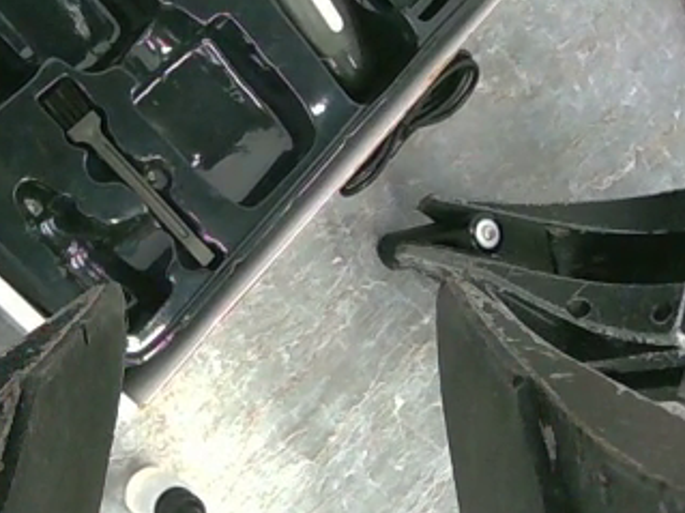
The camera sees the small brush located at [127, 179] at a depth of 0.28 m.
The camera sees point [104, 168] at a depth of 0.28 m.
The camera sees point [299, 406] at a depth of 0.38 m.
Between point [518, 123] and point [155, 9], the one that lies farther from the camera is point [518, 123].
